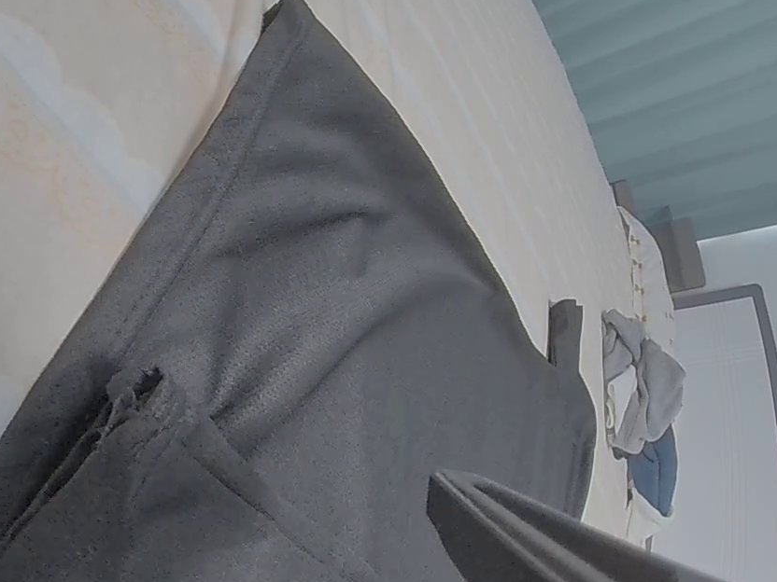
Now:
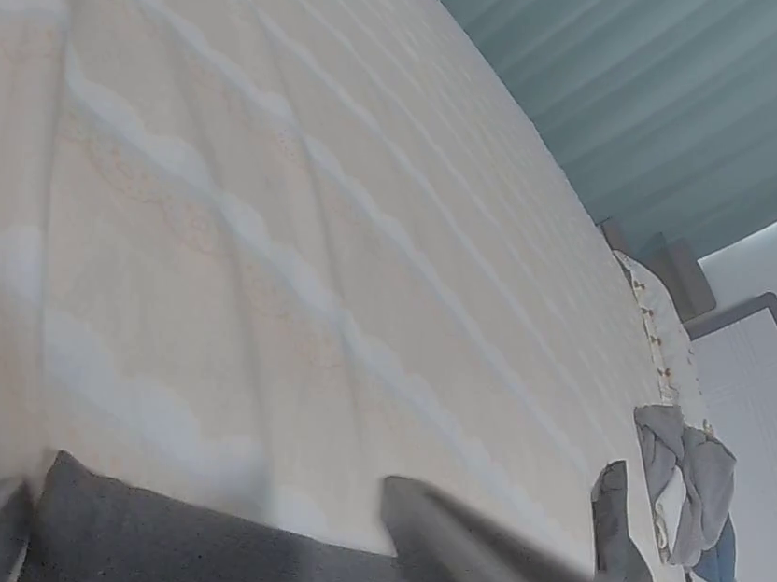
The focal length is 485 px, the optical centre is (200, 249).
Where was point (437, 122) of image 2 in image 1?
[467, 6]
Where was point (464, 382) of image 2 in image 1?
[458, 139]
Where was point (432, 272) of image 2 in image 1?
[445, 72]
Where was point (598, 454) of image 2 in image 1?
[559, 290]
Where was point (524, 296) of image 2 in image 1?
[514, 142]
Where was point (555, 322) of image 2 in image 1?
[538, 180]
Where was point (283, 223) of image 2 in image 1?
out of view
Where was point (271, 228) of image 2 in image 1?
out of view
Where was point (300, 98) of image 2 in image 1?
out of view
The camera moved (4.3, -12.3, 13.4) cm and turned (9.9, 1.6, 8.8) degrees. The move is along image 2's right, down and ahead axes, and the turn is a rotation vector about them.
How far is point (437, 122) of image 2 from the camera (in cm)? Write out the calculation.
Same point in image 1: (467, 6)
Lens distortion: too large to triangulate
Depth by eye ≈ 39.6 cm
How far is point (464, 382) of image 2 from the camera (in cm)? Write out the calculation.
Same point in image 1: (458, 139)
Lens distortion: too large to triangulate
Depth by eye ≈ 22.7 cm
